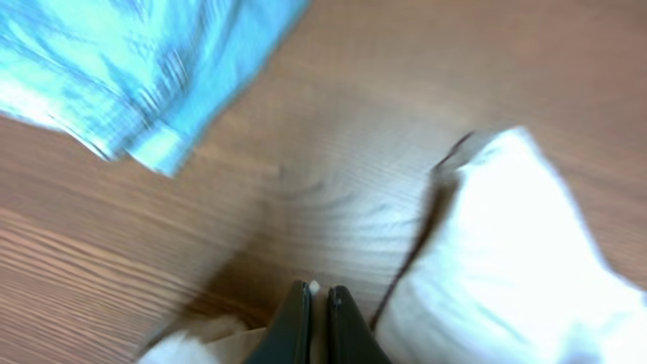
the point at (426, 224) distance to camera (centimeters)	29.6
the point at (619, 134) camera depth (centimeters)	30.7
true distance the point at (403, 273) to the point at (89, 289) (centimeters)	27.6
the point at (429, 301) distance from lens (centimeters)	28.9
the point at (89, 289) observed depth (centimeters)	28.3
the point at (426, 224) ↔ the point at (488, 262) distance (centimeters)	6.3
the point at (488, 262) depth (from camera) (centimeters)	28.8
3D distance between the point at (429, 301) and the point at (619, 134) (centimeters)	24.0
